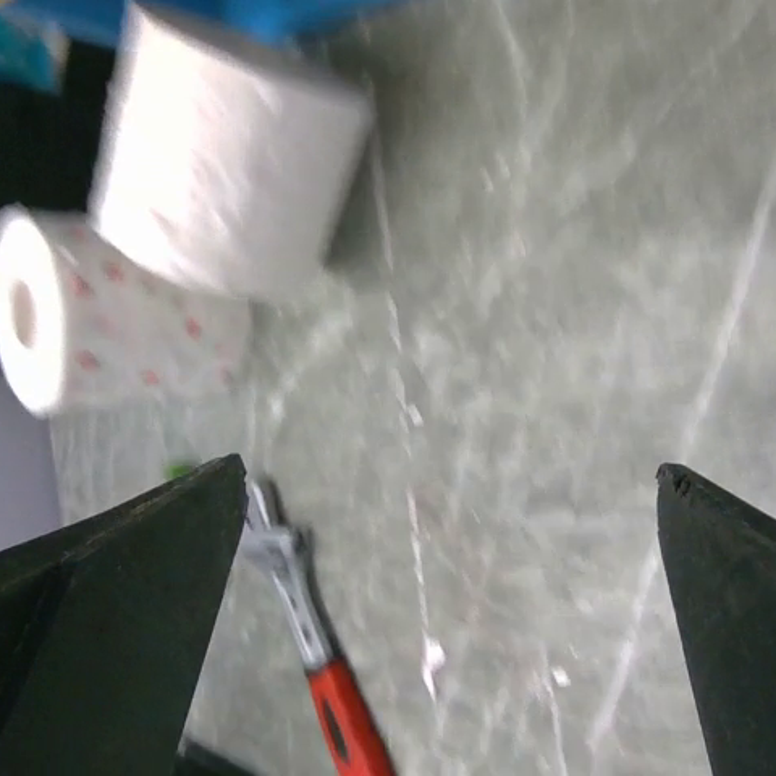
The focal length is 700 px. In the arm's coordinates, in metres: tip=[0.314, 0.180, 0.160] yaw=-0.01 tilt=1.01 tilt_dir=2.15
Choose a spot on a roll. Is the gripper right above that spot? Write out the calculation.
Roll: at (240, 125)
Spot straight below the gripper: (725, 406)
Gap right in the image ≈ -0.168 m
Gap up in the image ≈ 0.112 m
Image right, in the arm's axes = (cos(yaw), sin(yaw)) = (cos(-0.01), sin(-0.01)) = (1.000, -0.010)
Image up, in the arm's axes = (-sin(yaw), cos(yaw)) = (0.010, 1.000)
Move = gap right × image right + gap up × image up = -0.168 × (1.000, -0.010) + 0.112 × (0.010, 1.000) = (-0.167, 0.114) m
Goal = tip + move = (0.314, 0.180) + (-0.167, 0.114) = (0.147, 0.294) m
Distance to move = √((-0.167)² + 0.114²) = 0.202 m
Lined up (within 0.02 m)? 0.202 ≥ 0.02, so no
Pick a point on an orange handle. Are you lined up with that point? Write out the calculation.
Orange handle: at (353, 723)
Spot straight below the gripper: (725, 406)
Gap right in the image ≈ -0.204 m
Gap up in the image ≈ -0.198 m
Image right, in the arm's axes = (cos(yaw), sin(yaw)) = (cos(-0.01), sin(-0.01)) = (1.000, -0.010)
Image up, in the arm's axes = (-sin(yaw), cos(yaw)) = (0.010, 1.000)
Move = gap right × image right + gap up × image up = -0.204 × (1.000, -0.010) + (-0.198) × (0.010, 1.000) = (-0.206, -0.196) m
Goal = tip + move = (0.314, 0.180) + (-0.206, -0.196) = (0.108, -0.016) m
Distance to move = √((-0.206)² + (-0.196)²) = 0.284 m
Lined up (within 0.02 m)? 0.284 ≥ 0.02, so no
